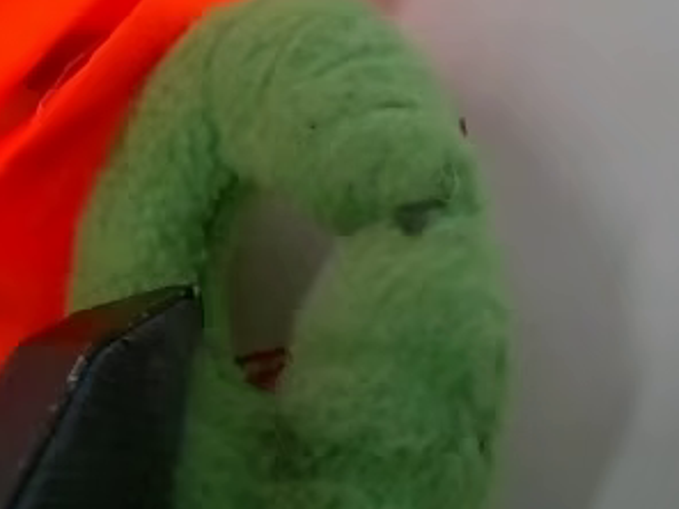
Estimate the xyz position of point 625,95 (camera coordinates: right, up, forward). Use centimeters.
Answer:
(3.7, 2.1, 11.7)

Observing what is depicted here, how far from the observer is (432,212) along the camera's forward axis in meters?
0.089

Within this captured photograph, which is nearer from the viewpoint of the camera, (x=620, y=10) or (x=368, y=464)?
(x=368, y=464)

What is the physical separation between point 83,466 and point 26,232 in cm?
5.4

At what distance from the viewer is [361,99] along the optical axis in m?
0.092

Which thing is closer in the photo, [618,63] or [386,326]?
[386,326]

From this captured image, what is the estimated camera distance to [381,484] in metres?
0.081

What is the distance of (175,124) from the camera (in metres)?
0.101

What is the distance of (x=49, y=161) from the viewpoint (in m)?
0.110

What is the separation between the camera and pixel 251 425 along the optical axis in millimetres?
91

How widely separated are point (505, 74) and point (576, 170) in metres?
0.018

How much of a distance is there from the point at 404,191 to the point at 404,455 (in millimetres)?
25

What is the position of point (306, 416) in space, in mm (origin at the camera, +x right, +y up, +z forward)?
(-3, -15, 85)

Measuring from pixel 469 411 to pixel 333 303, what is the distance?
0.017 meters

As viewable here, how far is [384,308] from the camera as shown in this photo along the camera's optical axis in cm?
8.5

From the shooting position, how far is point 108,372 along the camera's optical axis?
74 mm
